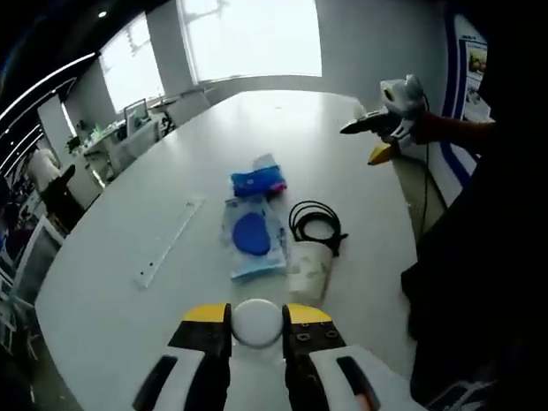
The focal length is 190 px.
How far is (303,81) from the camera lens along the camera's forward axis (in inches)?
74.99

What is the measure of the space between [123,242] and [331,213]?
1.948ft

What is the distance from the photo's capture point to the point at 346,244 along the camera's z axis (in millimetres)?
371

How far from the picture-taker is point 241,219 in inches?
16.71

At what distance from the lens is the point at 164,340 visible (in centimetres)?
24.6

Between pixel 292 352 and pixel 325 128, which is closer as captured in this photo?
pixel 292 352

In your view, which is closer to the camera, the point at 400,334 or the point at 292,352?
the point at 292,352

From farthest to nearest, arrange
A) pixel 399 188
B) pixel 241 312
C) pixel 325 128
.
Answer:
pixel 325 128, pixel 399 188, pixel 241 312

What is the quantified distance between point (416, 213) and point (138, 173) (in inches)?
86.27

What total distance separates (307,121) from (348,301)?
0.799 meters

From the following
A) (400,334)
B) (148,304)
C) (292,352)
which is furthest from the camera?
(148,304)

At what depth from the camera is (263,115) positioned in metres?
0.954

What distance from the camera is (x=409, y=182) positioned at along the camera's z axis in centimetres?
177.1

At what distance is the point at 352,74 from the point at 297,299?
2298 millimetres

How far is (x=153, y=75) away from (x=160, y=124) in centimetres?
255.9

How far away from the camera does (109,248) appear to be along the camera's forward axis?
411 millimetres

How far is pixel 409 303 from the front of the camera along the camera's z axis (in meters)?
0.257

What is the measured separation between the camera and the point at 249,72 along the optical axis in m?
2.018

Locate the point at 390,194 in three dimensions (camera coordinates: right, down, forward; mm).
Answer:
(333, -38, 463)

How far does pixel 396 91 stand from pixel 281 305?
432 millimetres

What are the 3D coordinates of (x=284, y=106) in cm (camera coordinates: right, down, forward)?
(6.9, -61.9, 105.6)

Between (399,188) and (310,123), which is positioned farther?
(310,123)

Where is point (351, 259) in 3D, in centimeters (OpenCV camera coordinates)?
(15.8, 10.7, 34.6)
